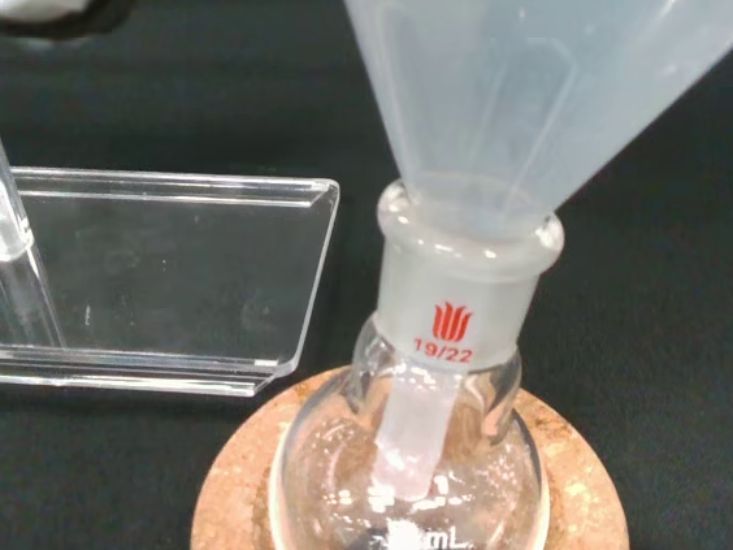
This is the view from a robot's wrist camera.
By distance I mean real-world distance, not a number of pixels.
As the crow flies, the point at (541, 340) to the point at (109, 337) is 12 centimetres.
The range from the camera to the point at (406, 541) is 13 centimetres.
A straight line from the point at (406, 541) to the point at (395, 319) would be 4 centimetres long.
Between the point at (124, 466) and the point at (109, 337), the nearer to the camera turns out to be the point at (124, 466).
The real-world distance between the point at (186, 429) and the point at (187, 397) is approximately 1 centimetre.
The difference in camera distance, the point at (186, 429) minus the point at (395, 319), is 8 centimetres.
